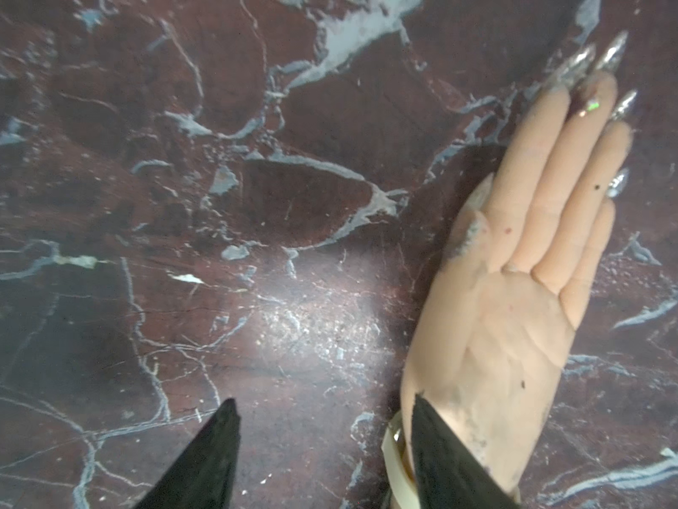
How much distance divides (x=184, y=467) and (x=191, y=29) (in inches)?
5.52

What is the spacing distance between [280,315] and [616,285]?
0.174 metres

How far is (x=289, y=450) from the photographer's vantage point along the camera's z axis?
0.571ft

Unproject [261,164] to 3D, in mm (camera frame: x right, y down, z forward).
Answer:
(-35, -38, 127)

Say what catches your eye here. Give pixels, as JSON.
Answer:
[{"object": "small wristwatch", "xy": [397, 463]}]

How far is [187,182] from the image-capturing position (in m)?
0.127

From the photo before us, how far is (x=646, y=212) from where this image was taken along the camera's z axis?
0.145m

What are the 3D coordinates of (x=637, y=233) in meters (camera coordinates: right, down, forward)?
(0.145, -0.010, 0.148)

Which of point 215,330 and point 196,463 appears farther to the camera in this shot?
point 215,330

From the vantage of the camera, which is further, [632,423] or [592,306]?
[632,423]

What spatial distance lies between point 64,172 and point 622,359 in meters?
0.299

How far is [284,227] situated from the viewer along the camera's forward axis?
13.5 cm

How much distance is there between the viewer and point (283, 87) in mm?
119

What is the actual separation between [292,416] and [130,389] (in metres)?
0.092

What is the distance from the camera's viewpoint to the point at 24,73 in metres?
0.110

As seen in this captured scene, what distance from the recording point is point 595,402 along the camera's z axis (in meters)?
0.176

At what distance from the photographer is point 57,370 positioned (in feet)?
0.490

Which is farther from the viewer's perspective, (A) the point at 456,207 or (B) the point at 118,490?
(B) the point at 118,490
